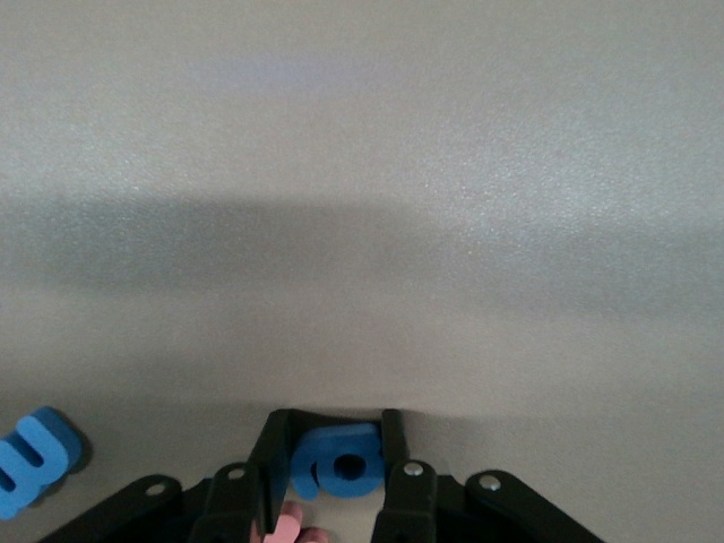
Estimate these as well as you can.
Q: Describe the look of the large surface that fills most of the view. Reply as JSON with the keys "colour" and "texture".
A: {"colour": "grey", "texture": "fine-grained with a slight sheen"}
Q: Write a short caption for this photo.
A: Robot gripper above a plain grey surface
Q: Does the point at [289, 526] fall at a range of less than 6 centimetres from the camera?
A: No.
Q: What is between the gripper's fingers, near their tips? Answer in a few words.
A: A blue letter-shaped piece
